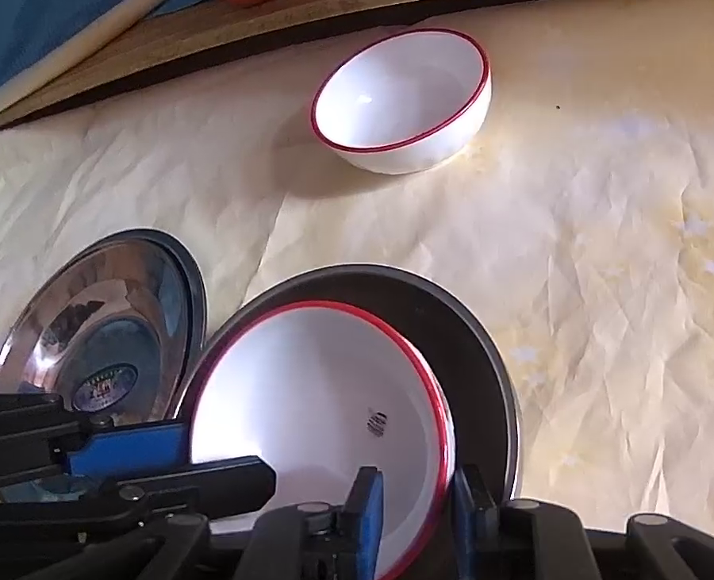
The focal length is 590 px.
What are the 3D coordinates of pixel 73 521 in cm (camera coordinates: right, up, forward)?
(-7.3, -5.6, 12.7)

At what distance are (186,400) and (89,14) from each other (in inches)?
15.31

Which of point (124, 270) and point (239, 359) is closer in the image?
point (239, 359)

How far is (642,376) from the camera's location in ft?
0.62

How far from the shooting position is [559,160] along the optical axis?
25.5 cm

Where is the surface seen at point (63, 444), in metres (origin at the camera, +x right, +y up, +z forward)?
(-0.099, -0.049, 0.175)

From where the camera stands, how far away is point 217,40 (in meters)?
0.34

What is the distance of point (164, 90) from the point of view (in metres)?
0.42

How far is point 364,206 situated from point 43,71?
0.32 metres

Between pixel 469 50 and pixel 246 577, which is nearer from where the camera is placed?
pixel 246 577

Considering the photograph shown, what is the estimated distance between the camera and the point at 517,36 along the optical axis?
0.28 metres

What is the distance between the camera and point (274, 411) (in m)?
0.18

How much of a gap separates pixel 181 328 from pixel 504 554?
7.87 inches

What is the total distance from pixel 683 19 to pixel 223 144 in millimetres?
277

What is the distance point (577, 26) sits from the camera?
259 millimetres

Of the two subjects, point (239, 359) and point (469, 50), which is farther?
point (469, 50)

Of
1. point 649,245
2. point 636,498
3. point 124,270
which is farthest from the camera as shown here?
point 124,270

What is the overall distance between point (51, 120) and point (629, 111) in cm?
47.1

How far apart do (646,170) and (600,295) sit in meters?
0.07

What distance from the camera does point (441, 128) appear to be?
24.5 centimetres

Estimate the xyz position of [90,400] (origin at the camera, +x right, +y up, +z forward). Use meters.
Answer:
(-0.147, -0.057, 0.295)

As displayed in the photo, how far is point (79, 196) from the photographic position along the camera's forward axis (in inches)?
16.52

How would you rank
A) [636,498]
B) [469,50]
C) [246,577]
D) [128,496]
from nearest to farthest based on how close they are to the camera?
[246,577]
[128,496]
[636,498]
[469,50]
